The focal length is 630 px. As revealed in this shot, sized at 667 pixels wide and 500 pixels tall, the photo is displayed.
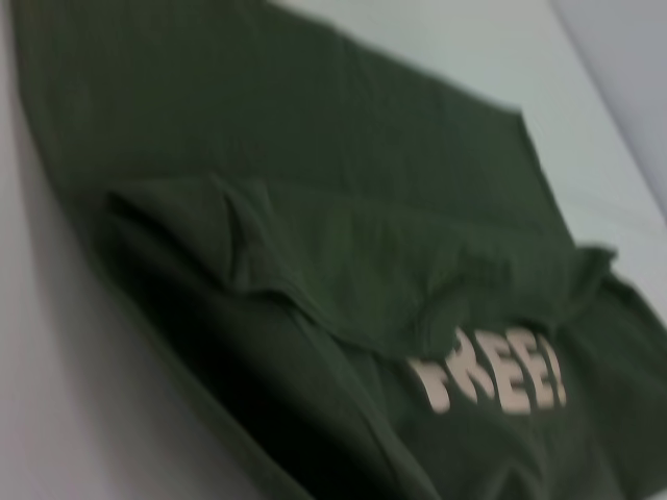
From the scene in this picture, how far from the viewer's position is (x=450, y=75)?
0.63m

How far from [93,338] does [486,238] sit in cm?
33.4

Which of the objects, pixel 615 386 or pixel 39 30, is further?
pixel 615 386

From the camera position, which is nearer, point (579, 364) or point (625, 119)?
point (579, 364)

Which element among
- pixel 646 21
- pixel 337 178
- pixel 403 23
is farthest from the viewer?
pixel 646 21

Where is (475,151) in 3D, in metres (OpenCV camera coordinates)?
(0.135, -0.094, 0.578)

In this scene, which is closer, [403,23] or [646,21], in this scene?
[403,23]

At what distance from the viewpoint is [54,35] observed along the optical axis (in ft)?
0.97

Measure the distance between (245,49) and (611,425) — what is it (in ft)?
1.29

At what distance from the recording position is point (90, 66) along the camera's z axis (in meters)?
0.30

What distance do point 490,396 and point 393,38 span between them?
0.34 meters

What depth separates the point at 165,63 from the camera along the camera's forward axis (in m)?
0.34

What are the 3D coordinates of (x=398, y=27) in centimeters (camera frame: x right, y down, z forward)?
(6.8, -21.4, 60.1)

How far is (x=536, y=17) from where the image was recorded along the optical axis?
3.357ft

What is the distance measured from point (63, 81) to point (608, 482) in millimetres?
443

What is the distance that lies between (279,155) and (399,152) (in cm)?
13.4

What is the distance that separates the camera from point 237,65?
0.39 metres

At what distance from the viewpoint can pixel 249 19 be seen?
418 mm

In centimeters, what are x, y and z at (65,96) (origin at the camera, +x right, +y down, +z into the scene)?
(-11.6, -7.0, 28.4)

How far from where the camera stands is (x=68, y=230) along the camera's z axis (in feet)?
0.84

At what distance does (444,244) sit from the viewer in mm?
446

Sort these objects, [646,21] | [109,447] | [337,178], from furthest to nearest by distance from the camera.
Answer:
[646,21] → [337,178] → [109,447]

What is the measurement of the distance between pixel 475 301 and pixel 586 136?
0.53m
